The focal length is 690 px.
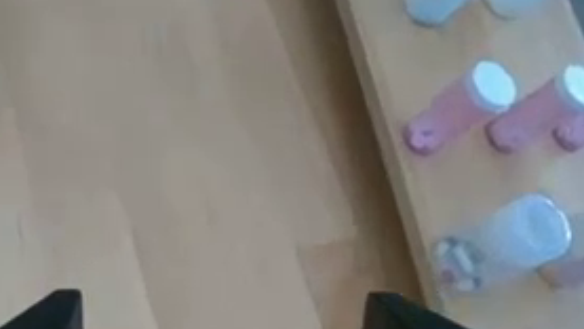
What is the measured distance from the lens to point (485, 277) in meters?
0.377

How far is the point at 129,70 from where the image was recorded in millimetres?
405

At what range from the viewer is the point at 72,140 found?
0.368 metres

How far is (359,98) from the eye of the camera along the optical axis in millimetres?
479

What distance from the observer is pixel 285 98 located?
45.1 cm

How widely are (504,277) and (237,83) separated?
191 mm

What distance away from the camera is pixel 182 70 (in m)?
0.423

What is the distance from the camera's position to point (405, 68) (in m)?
0.443

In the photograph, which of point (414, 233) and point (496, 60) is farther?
point (496, 60)

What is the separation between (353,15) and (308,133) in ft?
0.254

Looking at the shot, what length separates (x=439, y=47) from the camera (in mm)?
465

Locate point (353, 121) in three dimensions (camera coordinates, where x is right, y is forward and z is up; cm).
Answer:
(3.8, 46.9, 2.8)

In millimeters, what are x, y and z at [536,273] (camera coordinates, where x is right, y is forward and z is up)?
(136, 417, -62)

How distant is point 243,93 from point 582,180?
0.727ft

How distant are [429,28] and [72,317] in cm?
41.2

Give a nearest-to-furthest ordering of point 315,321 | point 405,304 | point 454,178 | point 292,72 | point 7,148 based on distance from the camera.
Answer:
point 405,304, point 7,148, point 315,321, point 454,178, point 292,72

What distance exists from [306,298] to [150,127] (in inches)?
5.23

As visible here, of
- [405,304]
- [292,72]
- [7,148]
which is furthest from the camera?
[292,72]

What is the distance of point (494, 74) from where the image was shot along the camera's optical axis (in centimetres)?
37.5

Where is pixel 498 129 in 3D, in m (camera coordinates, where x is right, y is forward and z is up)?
(0.121, 0.442, 0.020)

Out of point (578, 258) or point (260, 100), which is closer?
point (578, 258)

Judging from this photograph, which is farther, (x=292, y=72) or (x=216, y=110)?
(x=292, y=72)

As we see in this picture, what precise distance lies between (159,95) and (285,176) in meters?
0.091
